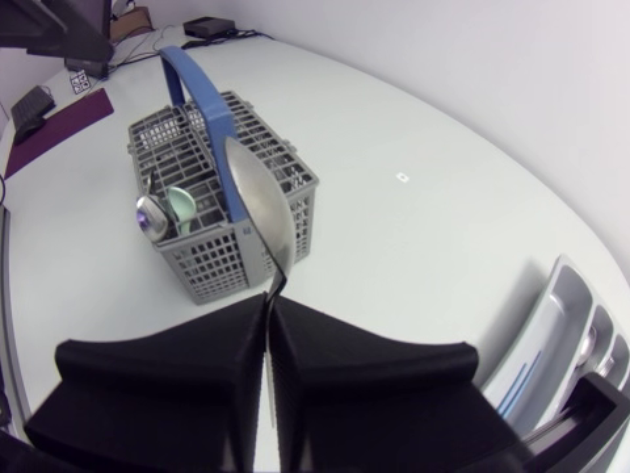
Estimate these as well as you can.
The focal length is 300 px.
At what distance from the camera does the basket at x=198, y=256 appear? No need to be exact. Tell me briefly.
Estimated at 239 mm.
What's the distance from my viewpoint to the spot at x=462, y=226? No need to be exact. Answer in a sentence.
The depth is 389 mm.
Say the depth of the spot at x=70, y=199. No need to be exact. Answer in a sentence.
I'd estimate 387 mm.
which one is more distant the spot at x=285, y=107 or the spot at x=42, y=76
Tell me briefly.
the spot at x=42, y=76
